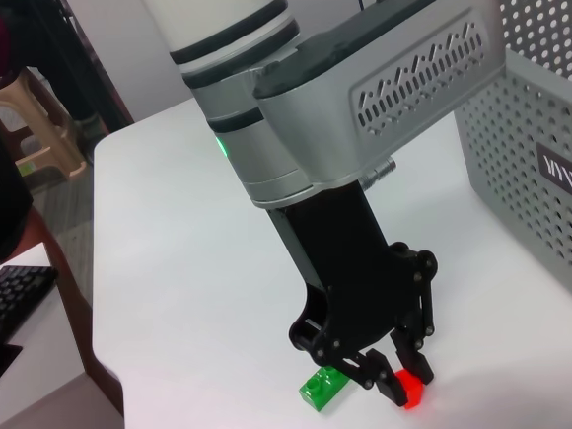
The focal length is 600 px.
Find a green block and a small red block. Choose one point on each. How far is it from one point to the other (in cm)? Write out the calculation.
Green block: at (321, 389), depth ≈ 36.7 cm
Small red block: at (408, 391), depth ≈ 34.7 cm
Gap across the image ≈ 5.0 cm
Depth gap = 36.7 − 34.7 = 2.0 cm
Straight-line distance = √(gap across the image² + depth gap²) = √(5.0² + 2.0²) = 5.4 cm
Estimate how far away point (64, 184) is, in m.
2.354
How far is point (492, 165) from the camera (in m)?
0.390
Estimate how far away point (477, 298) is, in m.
0.395
